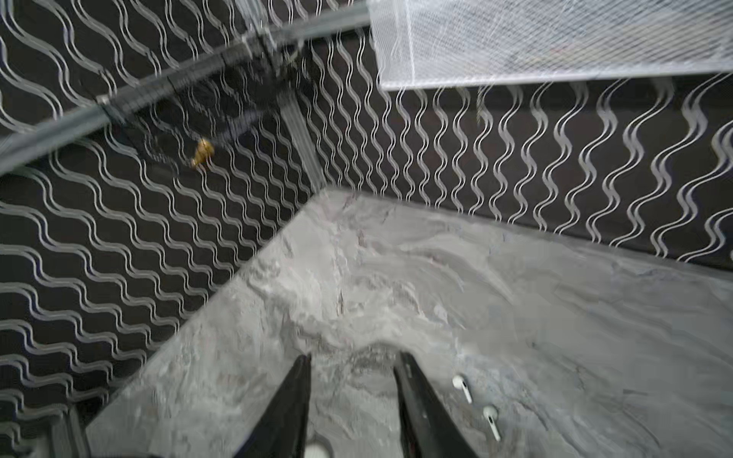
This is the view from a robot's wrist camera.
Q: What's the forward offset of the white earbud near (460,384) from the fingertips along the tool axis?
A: Something like 16.0 cm.
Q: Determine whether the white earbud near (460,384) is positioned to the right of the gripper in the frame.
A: Yep.
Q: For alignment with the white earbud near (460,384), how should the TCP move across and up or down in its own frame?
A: Go 15.3 cm right and 26.4 cm down.
